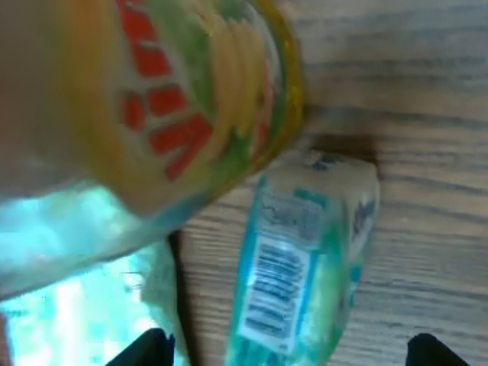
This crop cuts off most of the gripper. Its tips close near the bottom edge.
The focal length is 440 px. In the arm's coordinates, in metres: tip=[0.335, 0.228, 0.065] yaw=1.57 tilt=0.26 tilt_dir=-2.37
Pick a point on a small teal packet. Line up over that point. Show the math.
Small teal packet: pixel (295, 280)
Where the gripper would land: (317, 303)
Error right in the image ≈ -0.005 m
Error up in the image ≈ 0.006 m
Image right, in the arm's axes = (cos(yaw), sin(yaw)) = (cos(1.57), sin(1.57)) = (0.001, 1.000)
Image up, in the arm's axes = (-sin(yaw), cos(yaw)) = (-1.000, 0.001)
Move = error right × image right + error up × image up = -0.005 × (0.001, 1.000) + 0.006 × (-1.000, 0.001) = (-0.006, -0.005) m
Target = tip + move = (0.335, 0.228) + (-0.006, -0.005) = (0.329, 0.223) m
Length of the move = √((-0.006)² + (-0.005)²) = 0.008 m
Lined up before moving (within 0.02 m)? 0.008 < 0.02, so yes
